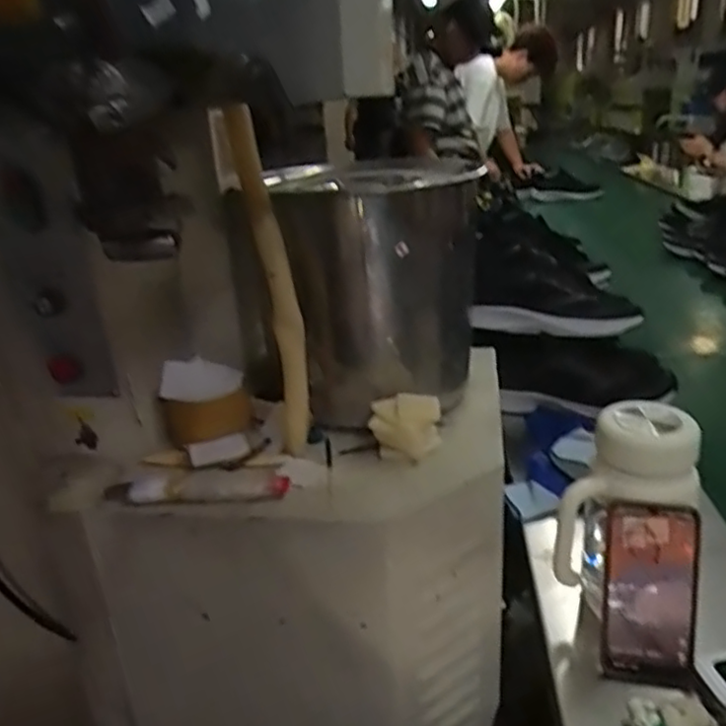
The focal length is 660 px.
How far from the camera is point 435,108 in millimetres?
2241

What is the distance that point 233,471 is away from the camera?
24.04 inches

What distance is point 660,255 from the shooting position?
6.659 feet

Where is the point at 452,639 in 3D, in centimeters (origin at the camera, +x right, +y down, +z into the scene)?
(8.6, 26.7, 63.7)

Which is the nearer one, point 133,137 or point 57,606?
point 133,137

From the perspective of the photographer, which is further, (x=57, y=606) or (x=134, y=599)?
(x=57, y=606)

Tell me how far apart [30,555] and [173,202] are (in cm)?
100.6

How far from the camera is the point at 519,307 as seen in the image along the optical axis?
3.434 feet

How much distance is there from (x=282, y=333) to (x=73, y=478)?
0.249 metres

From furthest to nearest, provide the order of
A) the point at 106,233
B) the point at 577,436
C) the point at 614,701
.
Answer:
the point at 577,436
the point at 614,701
the point at 106,233

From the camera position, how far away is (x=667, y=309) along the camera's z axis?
1.985 m

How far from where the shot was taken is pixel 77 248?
62.0 cm

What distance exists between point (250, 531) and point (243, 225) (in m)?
0.285

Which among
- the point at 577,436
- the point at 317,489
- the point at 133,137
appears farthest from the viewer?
the point at 577,436

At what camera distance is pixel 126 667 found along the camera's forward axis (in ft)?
2.435

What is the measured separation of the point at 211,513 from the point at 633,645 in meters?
0.393

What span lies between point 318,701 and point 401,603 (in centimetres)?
15.6

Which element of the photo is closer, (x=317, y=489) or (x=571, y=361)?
(x=317, y=489)

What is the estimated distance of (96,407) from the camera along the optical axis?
668mm

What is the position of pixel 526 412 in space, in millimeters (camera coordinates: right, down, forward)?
(264, 80, 1068)

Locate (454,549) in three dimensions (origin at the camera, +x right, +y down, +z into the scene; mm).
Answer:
(84, 171, 606)

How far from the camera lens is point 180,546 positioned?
1.942ft

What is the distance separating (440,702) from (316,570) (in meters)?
0.218
